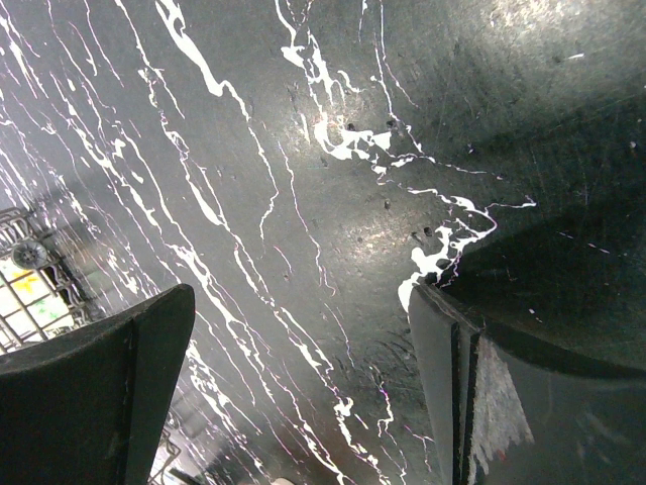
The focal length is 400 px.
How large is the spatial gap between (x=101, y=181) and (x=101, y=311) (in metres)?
0.233

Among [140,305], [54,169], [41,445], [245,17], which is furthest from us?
[54,169]

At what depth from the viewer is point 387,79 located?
119mm

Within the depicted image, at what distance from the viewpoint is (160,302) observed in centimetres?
11.7

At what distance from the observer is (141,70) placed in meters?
0.190

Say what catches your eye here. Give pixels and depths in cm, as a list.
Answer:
- rack (25,288): 46.2 cm

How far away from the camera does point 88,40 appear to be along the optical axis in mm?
205

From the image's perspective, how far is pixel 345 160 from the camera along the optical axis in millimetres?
143

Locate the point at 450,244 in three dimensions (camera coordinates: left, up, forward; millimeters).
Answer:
(-43, 1, 133)

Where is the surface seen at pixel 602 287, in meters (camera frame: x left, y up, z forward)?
(-0.078, -0.012, 0.110)

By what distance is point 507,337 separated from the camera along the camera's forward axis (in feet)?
0.301

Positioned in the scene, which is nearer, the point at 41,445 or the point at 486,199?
the point at 41,445

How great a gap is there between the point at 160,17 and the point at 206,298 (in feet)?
0.551

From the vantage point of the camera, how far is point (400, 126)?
12.4cm

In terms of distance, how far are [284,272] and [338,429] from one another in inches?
4.56

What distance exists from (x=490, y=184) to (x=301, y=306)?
119mm

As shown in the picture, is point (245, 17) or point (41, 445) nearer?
point (41, 445)

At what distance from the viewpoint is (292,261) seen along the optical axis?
19.1 cm
